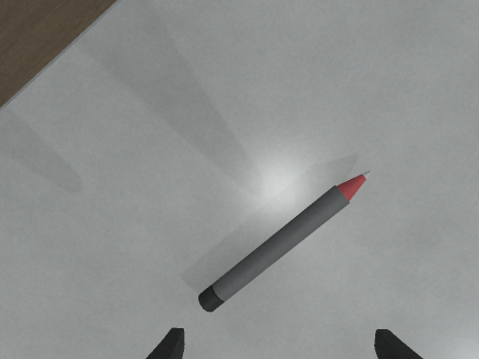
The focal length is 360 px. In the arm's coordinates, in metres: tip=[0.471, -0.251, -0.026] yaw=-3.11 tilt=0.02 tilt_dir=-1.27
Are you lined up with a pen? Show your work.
Pen: pixel (281, 243)
Where the gripper would land: (273, 284)
Gap right in the picture ≈ 0.003 m
Gap up in the picture ≈ 0.024 m
Picture right, in the arm's axes = (cos(yaw), sin(yaw)) = (cos(-3.11), sin(-3.11)) = (-1.000, -0.032)
Picture up, in the arm's axes = (-sin(yaw), cos(yaw)) = (0.032, -1.000)
Move = gap right × picture right + gap up × picture up = 0.003 × (-1.000, -0.032) + 0.024 × (0.032, -1.000) = (-0.002, -0.024) m
New position = tip + move = (0.471, -0.251) + (-0.002, -0.024) = (0.469, -0.275) m
Distance to move = √((-0.002)² + (-0.024)²) = 0.024 m
Lined up (within 0.02 m)? 0.024 ≥ 0.02, so no
